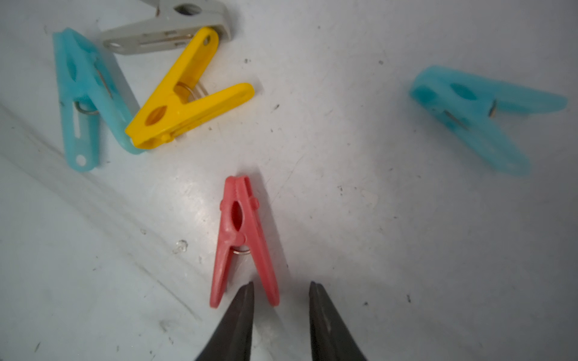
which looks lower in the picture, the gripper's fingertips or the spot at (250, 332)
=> The spot at (250, 332)
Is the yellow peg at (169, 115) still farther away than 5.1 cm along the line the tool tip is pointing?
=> No
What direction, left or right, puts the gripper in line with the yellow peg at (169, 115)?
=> Left
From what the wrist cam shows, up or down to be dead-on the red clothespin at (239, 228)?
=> Up
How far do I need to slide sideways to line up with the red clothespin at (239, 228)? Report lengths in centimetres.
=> Left 2.0 cm
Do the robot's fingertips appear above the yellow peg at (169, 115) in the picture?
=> No
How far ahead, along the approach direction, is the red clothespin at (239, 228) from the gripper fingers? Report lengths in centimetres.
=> 1.0 cm
